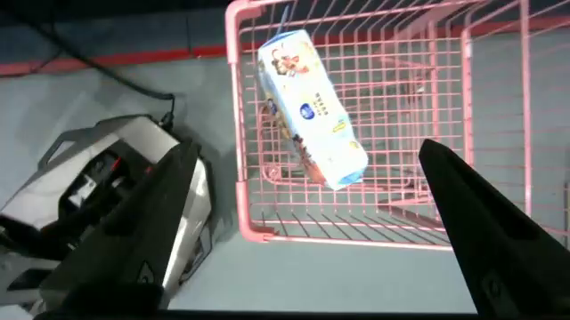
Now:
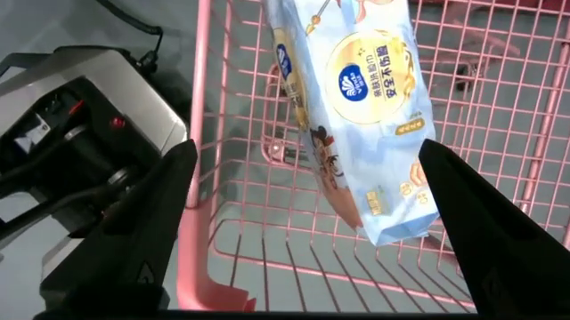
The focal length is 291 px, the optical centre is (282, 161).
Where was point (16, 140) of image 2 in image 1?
[70, 197]
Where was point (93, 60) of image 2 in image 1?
[126, 126]
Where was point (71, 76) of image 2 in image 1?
[111, 141]
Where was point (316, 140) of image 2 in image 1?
[295, 142]
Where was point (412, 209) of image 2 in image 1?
[351, 167]
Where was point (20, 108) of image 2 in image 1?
[73, 172]
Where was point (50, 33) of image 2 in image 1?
[83, 112]
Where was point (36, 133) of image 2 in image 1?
[85, 190]
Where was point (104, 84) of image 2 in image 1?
[137, 142]
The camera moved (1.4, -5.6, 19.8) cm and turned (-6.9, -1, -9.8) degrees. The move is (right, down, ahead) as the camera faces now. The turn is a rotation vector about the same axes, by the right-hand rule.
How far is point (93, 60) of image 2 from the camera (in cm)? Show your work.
Same point in image 1: (126, 126)
Lens distortion: small
Corrected for the turn = (126, 126) rotated by (6.9, 1, 9.8) degrees = (140, 64)
Disparity in x = 140 - 93 = 47 px
Pixels from centre = 140 - 282 = -142 px
Depth = (focal length · move right - pixels from centre · move ahead) / disparity = (291 · 1.4 - (-142) · 19.8) / 47 = (407.4 - (-2811.6)) / 47 = 3219 / 47 = 68.5 cm
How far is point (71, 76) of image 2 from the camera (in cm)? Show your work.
Same point in image 1: (111, 141)
Lens distortion: small
Corrected for the turn = (111, 141) rotated by (6.9, 1, 9.8) degrees = (123, 77)
Disparity in x = 123 - 71 = 52 px
Pixels from centre = 123 - 282 = -159 px
Depth = (focal length · move right - pixels from centre · move ahead) / disparity = (291 · 1.4 - (-159) · 19.8) / 52 = (407.4 - (-3148.2)) / 52 = 3555.6 / 52 = 68.4 cm
